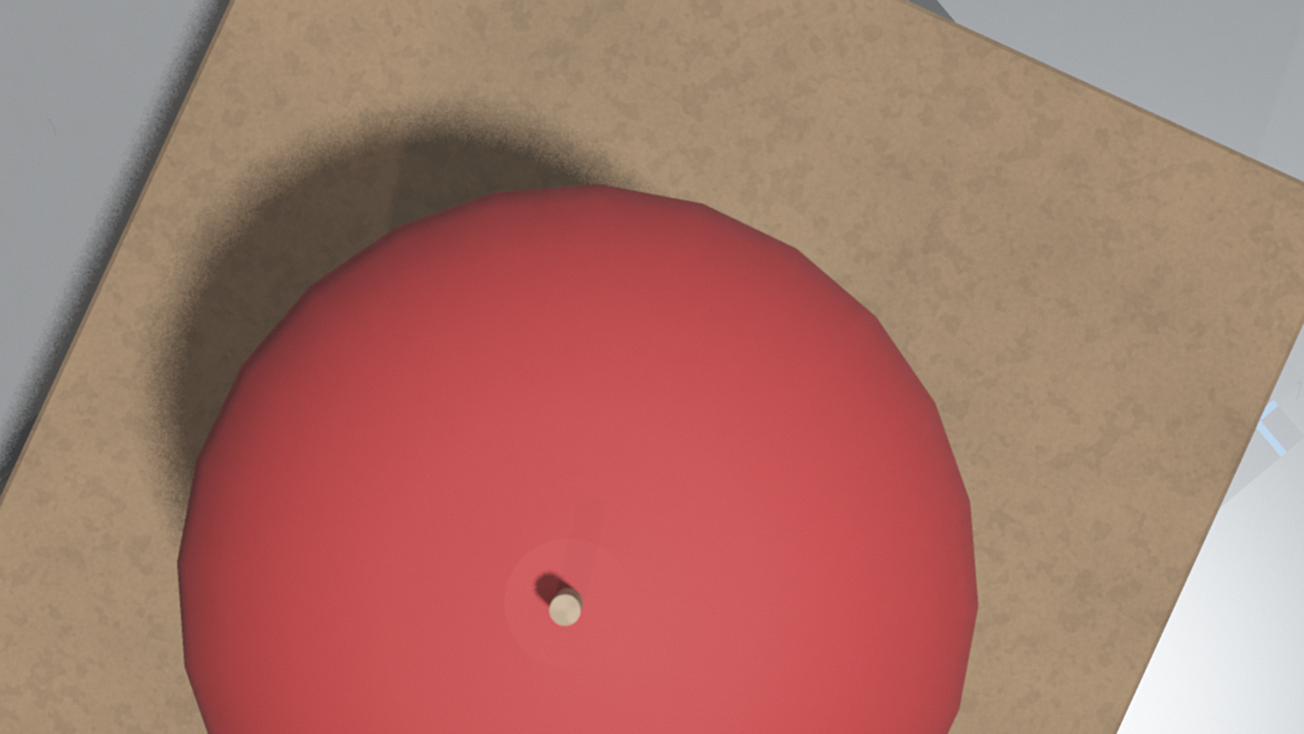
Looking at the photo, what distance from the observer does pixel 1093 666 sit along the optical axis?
43.2 cm

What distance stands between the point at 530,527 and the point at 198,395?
0.618 feet

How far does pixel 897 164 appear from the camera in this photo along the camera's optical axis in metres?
0.43

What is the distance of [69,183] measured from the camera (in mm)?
535

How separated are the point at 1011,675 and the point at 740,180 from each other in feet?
0.27

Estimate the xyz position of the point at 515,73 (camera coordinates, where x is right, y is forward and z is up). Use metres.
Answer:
(-0.020, 0.434, 0.043)

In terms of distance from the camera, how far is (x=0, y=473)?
1.750 feet

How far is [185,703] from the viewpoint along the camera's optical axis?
1.417 feet

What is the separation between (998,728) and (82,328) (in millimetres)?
144

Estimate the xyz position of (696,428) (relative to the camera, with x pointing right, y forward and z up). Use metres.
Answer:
(0.004, 0.256, -0.005)

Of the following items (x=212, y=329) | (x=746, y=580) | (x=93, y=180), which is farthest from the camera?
(x=93, y=180)

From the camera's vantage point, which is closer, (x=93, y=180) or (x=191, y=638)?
(x=191, y=638)

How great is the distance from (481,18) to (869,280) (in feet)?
0.22

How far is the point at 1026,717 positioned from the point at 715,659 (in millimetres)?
186

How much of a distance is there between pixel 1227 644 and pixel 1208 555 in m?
0.02

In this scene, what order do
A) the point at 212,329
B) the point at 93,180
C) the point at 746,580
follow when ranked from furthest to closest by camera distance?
the point at 93,180
the point at 212,329
the point at 746,580

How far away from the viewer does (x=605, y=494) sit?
0.25 meters

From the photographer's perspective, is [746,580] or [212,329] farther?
[212,329]

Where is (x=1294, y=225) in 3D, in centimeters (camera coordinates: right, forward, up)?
(9.3, 43.3, 2.0)

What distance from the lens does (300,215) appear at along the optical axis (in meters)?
0.43

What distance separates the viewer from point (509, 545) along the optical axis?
0.830ft

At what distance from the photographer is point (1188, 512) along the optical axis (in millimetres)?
433
